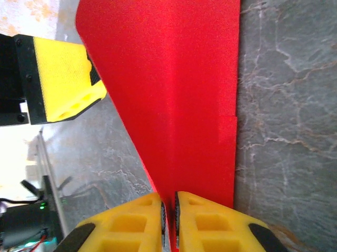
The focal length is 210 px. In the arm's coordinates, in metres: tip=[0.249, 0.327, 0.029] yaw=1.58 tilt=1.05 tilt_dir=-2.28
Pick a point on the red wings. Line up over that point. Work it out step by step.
Red wings: at (179, 89)
Going straight down, the gripper lands at: (172, 201)
Gap right in the picture ≈ 0.003 m
Gap up in the picture ≈ 0.053 m
Picture right, in the arm's axes = (cos(yaw), sin(yaw)) = (cos(1.58), sin(1.58)) = (-0.009, 1.000)
Picture up, in the arm's axes = (-sin(yaw), cos(yaw)) = (-1.000, -0.009)
Move = gap right × picture right + gap up × picture up = 0.003 × (-0.009, 1.000) + 0.053 × (-1.000, -0.009) = (-0.053, 0.003) m
New position = tip + move = (0.249, 0.327) + (-0.053, 0.003) = (0.196, 0.330) m
Length of the move = √((-0.053)² + 0.003²) = 0.053 m
Lined up before the move (within 0.02 m)? 0.053 ≥ 0.02, so no
